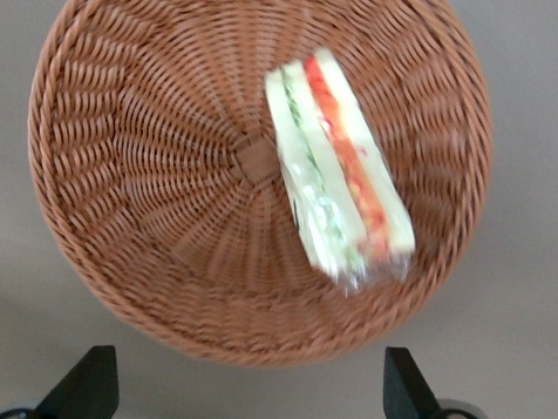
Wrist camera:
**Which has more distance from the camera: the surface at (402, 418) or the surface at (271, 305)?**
surface at (271, 305)

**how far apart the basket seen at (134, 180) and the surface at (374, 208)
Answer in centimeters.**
19.4

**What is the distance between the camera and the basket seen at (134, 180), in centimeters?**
34.1

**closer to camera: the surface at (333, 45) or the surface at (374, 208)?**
surface at (374, 208)

